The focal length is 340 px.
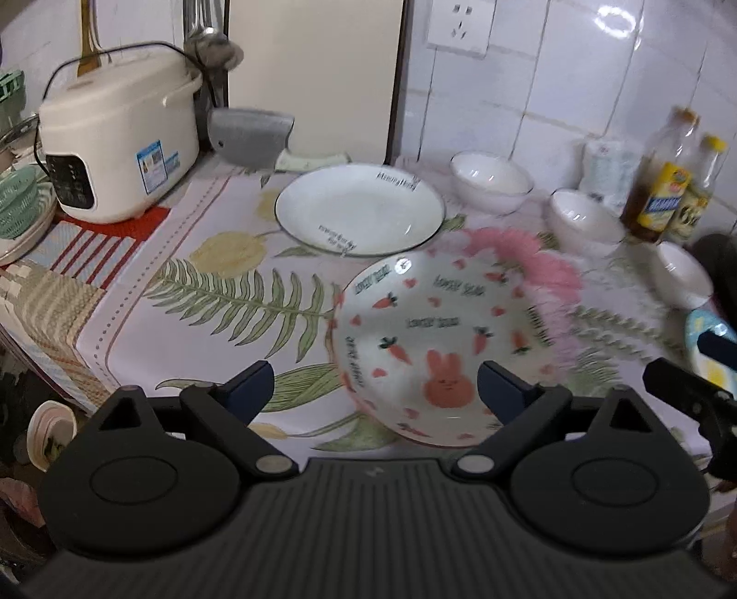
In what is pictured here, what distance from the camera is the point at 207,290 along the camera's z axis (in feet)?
1.110

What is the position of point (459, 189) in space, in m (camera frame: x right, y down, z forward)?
(0.116, -0.123, 0.431)

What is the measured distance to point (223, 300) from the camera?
1.087ft

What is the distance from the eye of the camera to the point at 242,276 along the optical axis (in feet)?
1.164

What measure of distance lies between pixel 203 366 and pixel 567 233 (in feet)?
1.431

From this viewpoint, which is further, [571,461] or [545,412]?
[545,412]

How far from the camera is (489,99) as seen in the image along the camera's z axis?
0.452 meters

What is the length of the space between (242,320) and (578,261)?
1.408ft

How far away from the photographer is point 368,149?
0.491 metres

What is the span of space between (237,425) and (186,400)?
0.020 meters

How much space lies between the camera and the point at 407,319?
32.8cm

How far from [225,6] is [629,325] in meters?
0.730

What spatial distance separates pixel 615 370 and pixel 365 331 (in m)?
0.277

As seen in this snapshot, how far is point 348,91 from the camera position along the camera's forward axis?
1.445 ft

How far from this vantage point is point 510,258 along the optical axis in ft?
1.331

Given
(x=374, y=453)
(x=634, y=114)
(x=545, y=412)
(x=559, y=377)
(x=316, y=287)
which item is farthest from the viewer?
(x=634, y=114)

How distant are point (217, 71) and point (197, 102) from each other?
0.076 metres

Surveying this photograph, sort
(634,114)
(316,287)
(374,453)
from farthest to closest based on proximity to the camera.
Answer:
1. (634,114)
2. (316,287)
3. (374,453)

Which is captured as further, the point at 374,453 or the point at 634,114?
the point at 634,114

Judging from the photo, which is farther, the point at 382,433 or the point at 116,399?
the point at 382,433

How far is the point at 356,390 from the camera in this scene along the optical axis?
0.814 ft

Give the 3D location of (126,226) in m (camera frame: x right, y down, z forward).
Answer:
(-0.357, -0.083, 0.405)

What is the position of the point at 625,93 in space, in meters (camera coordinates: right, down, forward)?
(0.406, -0.304, 0.371)
